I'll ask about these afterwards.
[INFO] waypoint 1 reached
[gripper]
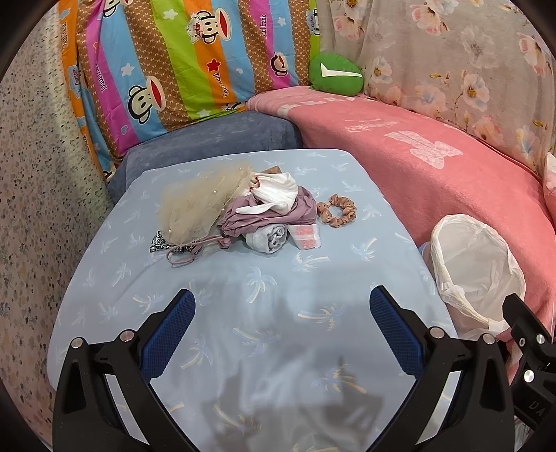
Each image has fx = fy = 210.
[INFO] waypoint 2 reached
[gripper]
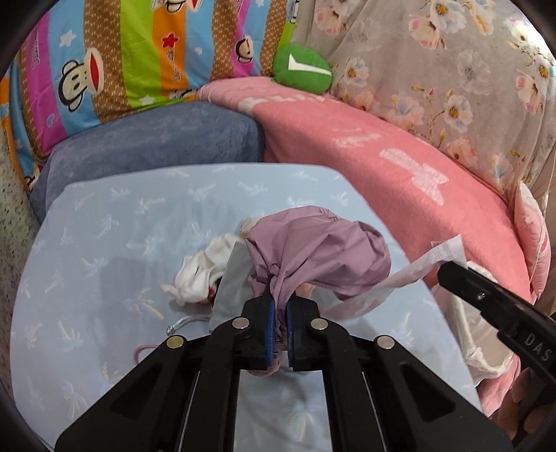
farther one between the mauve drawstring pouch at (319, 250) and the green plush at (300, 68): the green plush
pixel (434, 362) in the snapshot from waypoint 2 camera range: 18.8 centimeters
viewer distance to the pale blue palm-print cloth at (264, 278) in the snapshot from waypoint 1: 28.3 centimeters
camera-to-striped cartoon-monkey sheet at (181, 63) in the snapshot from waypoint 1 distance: 66.1 centimeters
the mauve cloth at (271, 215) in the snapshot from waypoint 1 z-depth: 29.5 centimeters
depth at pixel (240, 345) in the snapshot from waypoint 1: 21.5 centimeters
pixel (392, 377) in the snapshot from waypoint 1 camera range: 17.1 centimeters
